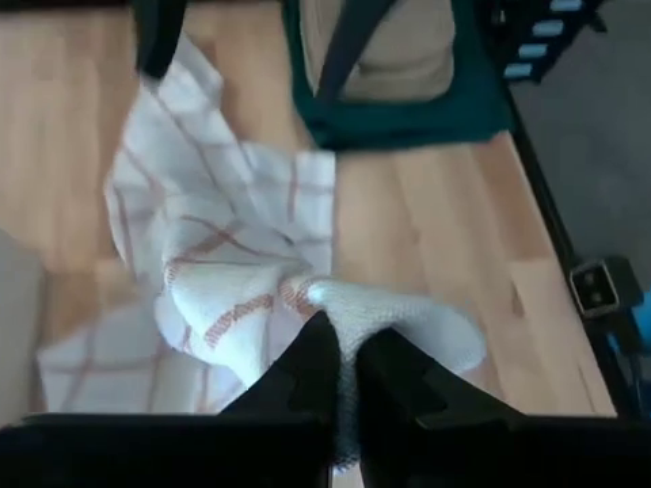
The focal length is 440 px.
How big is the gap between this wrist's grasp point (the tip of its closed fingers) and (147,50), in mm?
99

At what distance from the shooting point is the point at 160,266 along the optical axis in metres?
0.395

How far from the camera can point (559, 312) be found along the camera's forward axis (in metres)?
0.424

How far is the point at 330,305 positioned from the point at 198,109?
0.413m

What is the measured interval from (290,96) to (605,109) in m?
1.477

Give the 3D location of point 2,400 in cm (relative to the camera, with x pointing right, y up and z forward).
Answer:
(-24.5, -11.9, 31.6)

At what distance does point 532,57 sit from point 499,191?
1.144 feet

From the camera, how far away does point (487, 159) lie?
480 mm

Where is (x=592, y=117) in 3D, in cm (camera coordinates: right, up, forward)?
(90.0, 42.9, 152.1)

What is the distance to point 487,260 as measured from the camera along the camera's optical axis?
43.7 centimetres

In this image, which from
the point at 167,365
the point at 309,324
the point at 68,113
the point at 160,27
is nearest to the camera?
the point at 309,324

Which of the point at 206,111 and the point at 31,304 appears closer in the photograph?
the point at 31,304

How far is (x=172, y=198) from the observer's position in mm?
412

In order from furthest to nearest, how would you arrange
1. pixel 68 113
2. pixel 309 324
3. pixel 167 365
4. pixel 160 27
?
pixel 68 113 → pixel 167 365 → pixel 160 27 → pixel 309 324

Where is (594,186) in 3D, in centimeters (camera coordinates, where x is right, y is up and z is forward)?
(85.0, 18.2, 142.2)

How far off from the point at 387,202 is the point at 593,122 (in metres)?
1.401

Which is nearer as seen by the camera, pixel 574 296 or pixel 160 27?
pixel 160 27

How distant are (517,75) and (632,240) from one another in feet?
3.059

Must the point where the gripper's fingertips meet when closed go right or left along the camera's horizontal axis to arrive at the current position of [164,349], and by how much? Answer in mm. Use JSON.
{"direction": "left", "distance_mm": 146}

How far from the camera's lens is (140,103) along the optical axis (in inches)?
18.05

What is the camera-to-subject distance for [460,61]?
0.514m

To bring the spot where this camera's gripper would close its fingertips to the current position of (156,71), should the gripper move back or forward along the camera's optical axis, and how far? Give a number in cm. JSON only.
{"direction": "forward", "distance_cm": 2.4}

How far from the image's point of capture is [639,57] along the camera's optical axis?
163.2 centimetres

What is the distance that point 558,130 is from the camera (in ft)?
4.882

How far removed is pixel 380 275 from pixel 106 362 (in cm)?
25.6

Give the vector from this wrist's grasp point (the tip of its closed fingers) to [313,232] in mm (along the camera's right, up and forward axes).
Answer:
(-17, 31, 320)

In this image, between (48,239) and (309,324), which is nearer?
(309,324)
